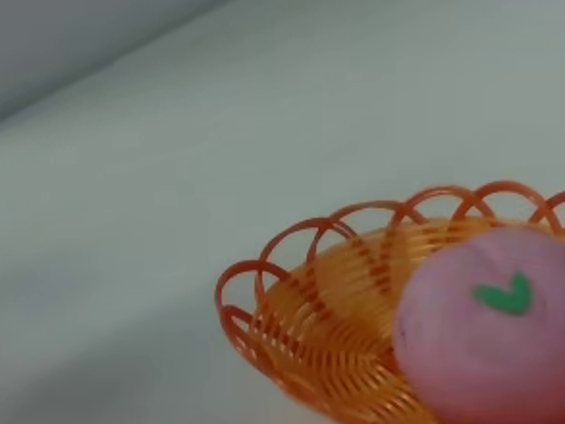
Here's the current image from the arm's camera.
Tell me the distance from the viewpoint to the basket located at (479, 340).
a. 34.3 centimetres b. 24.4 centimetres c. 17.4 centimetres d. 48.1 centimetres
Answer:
a
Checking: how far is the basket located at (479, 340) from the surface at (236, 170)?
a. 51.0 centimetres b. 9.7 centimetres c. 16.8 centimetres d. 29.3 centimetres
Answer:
d
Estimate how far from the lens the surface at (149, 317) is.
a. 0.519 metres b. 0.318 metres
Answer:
a
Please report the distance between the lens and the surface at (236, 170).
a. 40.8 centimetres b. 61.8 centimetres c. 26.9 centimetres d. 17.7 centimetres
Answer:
b
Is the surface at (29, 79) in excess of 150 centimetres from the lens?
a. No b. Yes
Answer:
a
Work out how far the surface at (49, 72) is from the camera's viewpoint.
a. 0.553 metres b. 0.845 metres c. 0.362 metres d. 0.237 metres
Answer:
b
